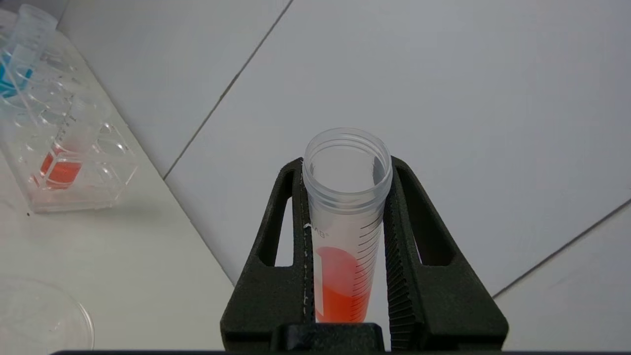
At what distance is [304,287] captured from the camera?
0.253 feet

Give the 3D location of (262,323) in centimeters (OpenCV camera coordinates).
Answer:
(-1.2, 3.0, 6.8)

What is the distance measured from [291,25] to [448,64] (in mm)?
196

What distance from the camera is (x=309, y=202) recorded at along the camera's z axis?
0.111 m

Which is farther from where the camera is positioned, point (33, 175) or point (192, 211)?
point (192, 211)

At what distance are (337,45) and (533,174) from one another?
0.243 m

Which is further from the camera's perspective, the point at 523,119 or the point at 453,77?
the point at 453,77

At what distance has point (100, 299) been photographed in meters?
0.295

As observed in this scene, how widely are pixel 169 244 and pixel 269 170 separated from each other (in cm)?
15.5

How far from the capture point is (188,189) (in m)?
0.477

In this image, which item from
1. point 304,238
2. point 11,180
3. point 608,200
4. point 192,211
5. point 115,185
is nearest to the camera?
point 304,238

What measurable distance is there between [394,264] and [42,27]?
1.504 feet

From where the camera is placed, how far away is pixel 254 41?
420 millimetres

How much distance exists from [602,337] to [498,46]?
27.3 cm

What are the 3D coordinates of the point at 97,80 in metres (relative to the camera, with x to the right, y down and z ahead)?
(-0.389, -0.180, 0.563)

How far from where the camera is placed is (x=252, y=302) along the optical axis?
0.072m

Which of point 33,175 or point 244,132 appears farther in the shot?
point 244,132

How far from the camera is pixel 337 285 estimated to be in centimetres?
13.3

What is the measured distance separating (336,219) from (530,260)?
0.893 feet

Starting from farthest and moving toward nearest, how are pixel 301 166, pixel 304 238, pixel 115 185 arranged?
pixel 115 185 > pixel 301 166 > pixel 304 238

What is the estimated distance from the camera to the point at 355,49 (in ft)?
1.183

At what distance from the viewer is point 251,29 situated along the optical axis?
1.382 feet

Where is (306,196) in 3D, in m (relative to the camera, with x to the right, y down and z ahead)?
(-0.004, 0.005, 0.109)
